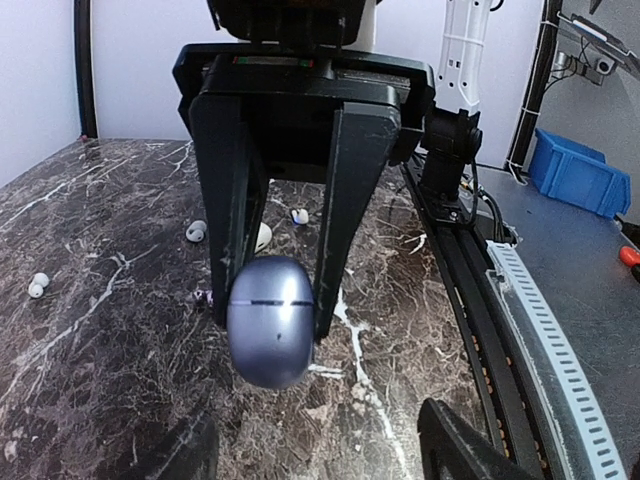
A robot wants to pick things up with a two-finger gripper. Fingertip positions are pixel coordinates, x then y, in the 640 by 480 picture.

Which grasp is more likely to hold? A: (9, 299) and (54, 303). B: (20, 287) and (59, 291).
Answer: B

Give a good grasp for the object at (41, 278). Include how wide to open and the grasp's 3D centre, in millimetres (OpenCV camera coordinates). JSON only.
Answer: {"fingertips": [[24, 288], [54, 290]], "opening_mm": 41, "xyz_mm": [-269, 47, 262]}

